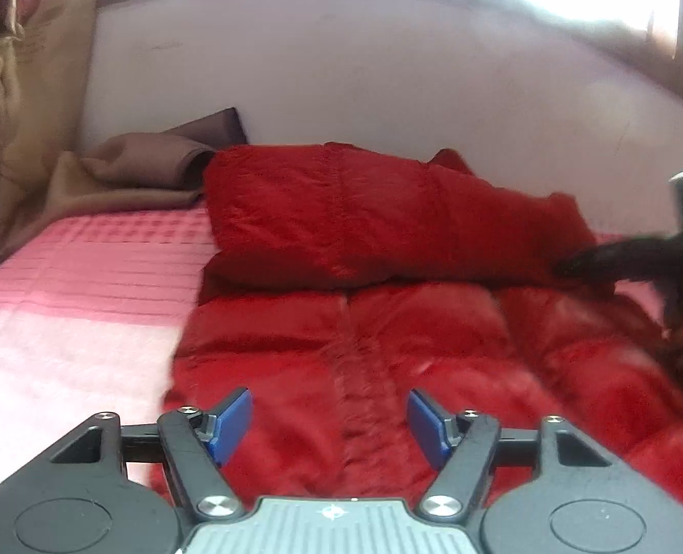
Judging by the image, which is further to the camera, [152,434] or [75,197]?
[75,197]

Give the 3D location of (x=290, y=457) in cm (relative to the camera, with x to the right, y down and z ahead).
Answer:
(-2.4, 8.6, 16.8)

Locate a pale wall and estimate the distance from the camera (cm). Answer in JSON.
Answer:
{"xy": [386, 76], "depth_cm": 52.0}

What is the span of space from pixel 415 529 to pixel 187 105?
0.666 meters

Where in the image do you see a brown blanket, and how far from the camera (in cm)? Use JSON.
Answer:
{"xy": [131, 174], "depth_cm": 47.6}

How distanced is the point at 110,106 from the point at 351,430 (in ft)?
2.281

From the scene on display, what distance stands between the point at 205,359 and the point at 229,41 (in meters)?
0.520

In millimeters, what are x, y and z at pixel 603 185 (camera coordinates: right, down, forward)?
(474, -175, 557)

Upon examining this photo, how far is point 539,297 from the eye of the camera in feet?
1.043

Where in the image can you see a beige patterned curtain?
[4,82]

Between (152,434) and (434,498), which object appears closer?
(434,498)

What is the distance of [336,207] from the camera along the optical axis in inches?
12.47

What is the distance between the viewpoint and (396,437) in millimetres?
185

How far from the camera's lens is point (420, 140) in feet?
1.856

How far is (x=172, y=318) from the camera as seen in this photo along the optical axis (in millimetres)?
271

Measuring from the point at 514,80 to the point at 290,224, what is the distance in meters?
0.454

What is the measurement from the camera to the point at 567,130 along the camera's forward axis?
52.0cm

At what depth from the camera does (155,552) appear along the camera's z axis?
0.139ft

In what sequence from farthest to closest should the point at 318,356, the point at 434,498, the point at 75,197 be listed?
the point at 75,197 > the point at 318,356 > the point at 434,498

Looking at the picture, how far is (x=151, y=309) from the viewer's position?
0.278 m
